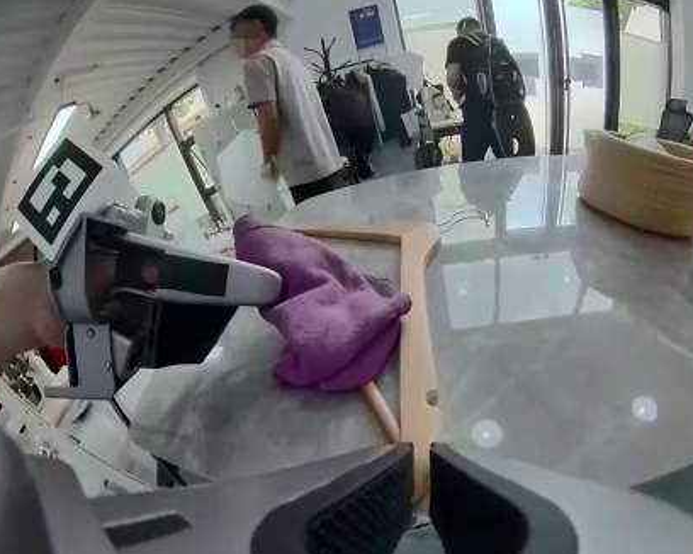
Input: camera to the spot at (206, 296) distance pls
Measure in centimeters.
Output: 14.9cm
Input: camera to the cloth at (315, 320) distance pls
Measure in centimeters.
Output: 16.5cm
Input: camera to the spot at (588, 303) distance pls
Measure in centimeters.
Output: 13.4cm
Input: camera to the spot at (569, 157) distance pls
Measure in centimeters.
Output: 45.6cm
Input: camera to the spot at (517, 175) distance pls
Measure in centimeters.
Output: 41.5cm
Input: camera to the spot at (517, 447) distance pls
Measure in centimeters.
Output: 8.5cm
